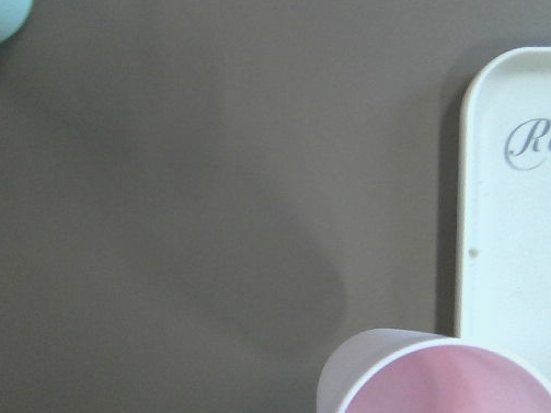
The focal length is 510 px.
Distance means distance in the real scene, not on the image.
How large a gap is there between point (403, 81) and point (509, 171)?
3.00 inches

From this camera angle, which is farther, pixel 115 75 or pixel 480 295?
pixel 480 295

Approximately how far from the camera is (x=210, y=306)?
263mm

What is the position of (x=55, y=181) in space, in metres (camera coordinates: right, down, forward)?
(-0.106, -0.012, 0.248)

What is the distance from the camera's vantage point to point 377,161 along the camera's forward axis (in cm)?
26.5

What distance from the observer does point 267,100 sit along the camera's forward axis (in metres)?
0.256

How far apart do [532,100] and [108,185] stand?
22.6 centimetres

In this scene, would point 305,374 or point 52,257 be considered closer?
point 52,257

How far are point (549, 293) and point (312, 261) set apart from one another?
13.5 cm

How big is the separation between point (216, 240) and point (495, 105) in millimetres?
164

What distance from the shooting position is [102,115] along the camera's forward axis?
0.248 m

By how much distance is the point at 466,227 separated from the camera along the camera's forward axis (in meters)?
0.268

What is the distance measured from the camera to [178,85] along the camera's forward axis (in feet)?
0.821

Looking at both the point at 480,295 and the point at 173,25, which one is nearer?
the point at 173,25

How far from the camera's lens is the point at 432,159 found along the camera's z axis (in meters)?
0.268

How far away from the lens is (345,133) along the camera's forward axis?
262mm

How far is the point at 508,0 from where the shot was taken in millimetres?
264

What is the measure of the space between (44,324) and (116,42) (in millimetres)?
142

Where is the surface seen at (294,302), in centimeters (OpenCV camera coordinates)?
(1.0, 5.0, 26.8)

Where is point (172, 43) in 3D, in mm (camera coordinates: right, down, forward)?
(-50, -80, 248)

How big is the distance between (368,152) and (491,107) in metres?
0.071
